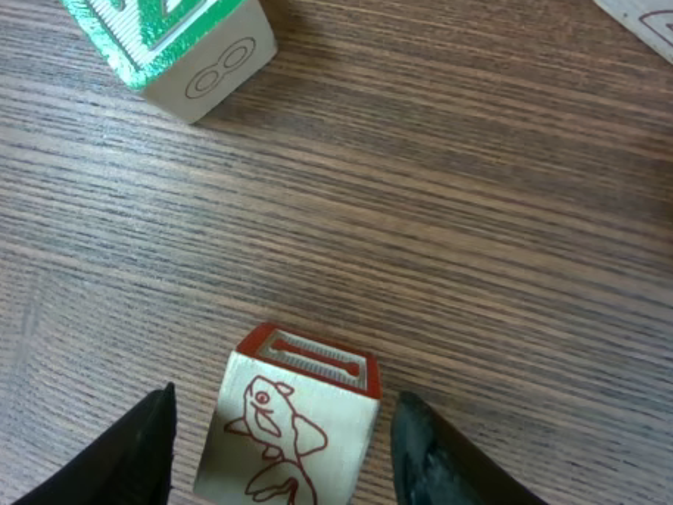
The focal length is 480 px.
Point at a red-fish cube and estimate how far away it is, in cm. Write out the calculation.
Position in the image: (289, 423)
Edges: (216, 405), (367, 447)
Apparent span = √((367 - 216)² + (447 - 405)²) = 157 px
True span ≈ 2.9 cm
Distance = focal length · true span / apparent span = 480 · 2.9 / 157 = 8.9 cm
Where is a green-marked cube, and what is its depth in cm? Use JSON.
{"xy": [164, 27], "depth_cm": 9.0}
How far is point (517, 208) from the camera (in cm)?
11.0
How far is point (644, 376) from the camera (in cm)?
10.7
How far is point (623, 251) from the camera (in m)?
0.107
